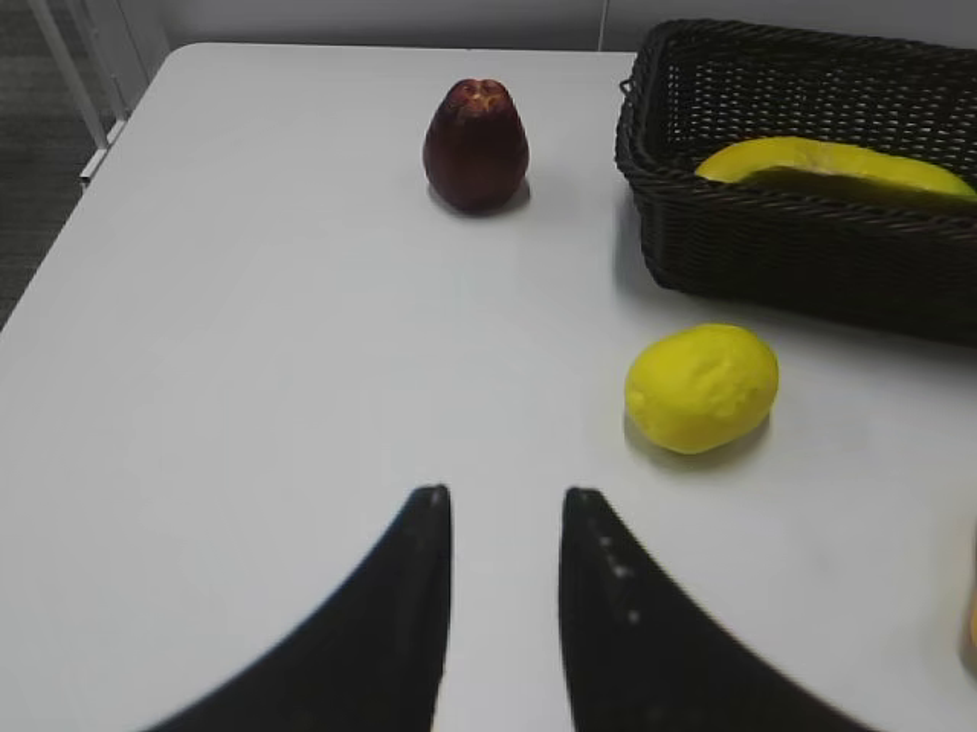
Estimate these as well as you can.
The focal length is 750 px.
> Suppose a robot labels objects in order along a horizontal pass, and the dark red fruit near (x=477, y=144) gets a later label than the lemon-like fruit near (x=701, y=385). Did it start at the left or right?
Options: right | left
right
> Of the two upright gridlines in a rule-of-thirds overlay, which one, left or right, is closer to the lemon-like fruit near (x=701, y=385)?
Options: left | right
right
